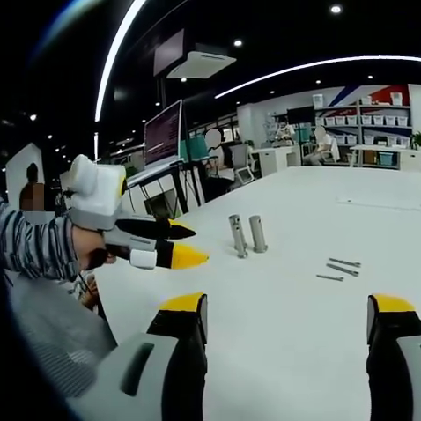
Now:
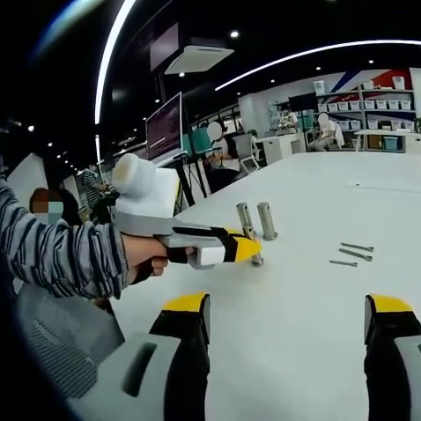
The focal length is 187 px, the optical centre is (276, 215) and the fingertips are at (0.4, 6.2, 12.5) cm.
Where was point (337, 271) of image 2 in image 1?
[324, 285]
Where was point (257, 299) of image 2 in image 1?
[247, 308]
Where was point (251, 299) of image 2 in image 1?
[241, 308]
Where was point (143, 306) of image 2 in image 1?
[130, 302]
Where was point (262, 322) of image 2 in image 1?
[250, 329]
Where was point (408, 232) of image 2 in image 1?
[396, 248]
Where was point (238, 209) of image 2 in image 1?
[230, 220]
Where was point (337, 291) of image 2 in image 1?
[323, 303]
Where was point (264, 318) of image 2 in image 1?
[252, 325]
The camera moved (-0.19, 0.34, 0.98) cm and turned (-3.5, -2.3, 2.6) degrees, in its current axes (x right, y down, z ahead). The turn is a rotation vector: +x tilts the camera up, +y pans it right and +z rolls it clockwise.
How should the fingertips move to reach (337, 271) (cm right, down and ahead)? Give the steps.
Match in image 1: (324, 285)
Lens distortion: small
With the camera's turn undone = (324, 285) rotated by (3.5, 2.3, -2.6) degrees = (334, 271)
Disparity in x = 334 - 337 = -3 px, too small to triangulate
Estimated depth ~ 22.6 cm
Right of the camera ~ 7.8 cm
Down from the camera ~ 7.3 cm
Offset = (right, down, depth) - fingertips = (7.8, 7.3, 22.6) - (0.4, 6.2, 12.5) = (7.4, 1.1, 10.1) cm
Between the fingers? no
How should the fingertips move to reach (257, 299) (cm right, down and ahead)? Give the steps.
Match in image 1: (247, 308)
Lens distortion: too large to triangulate
Estimated depth ~ 20.7 cm
Right of the camera ~ -2.3 cm
Down from the camera ~ 10.1 cm
Offset = (right, down, depth) - fingertips = (-2.3, 10.1, 20.7) - (0.4, 6.2, 12.5) = (-2.7, 3.9, 8.2) cm
Between the fingers? no
